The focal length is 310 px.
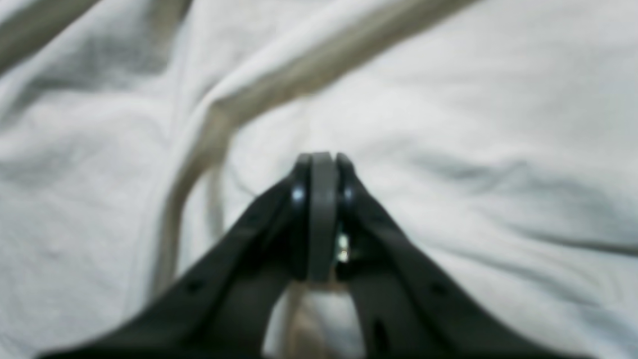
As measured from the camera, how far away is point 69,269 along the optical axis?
0.137m

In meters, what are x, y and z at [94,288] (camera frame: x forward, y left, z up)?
(0.136, 0.103, -0.050)

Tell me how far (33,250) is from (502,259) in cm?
20.8

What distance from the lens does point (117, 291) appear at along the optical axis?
0.444 feet

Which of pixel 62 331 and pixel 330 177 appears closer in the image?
pixel 330 177

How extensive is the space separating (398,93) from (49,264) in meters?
0.176

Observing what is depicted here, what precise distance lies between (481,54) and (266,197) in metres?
0.106

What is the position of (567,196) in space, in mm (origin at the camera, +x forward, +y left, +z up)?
(118, -96, -7)

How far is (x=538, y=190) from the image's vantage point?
0.120 meters

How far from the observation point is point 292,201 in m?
0.096

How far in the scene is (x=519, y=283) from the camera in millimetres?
123

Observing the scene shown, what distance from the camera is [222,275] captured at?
0.065 m

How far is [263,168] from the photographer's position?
13.5 cm

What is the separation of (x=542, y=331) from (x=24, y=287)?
0.230 m

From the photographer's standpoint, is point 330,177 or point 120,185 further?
point 120,185

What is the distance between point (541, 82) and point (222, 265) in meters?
0.138

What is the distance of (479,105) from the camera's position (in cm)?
12.7

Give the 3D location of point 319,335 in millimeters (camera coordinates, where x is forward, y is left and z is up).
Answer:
(127, 0, -66)

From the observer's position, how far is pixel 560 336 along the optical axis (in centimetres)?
12.2

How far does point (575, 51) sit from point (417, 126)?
0.224 feet
